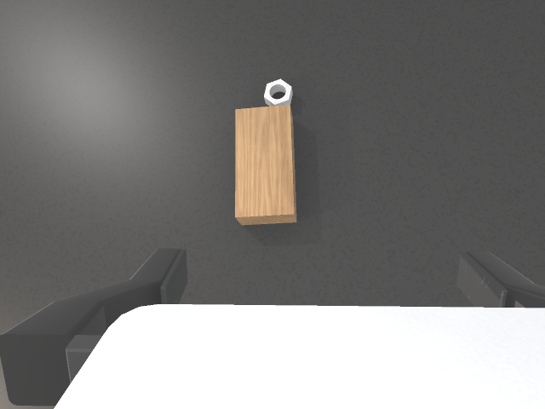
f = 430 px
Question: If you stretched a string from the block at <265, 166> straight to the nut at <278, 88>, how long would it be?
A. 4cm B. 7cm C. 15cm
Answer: B.

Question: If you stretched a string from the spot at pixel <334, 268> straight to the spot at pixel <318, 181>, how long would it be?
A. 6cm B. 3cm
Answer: A.

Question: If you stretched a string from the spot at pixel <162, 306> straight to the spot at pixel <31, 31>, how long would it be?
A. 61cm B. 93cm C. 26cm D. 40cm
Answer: D.

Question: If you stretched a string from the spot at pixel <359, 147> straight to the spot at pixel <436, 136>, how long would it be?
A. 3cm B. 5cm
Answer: B.

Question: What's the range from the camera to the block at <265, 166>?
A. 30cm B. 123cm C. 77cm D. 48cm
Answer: A.

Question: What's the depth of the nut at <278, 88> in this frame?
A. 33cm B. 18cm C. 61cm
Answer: A.

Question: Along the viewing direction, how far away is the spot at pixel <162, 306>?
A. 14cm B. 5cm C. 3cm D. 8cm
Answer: D.

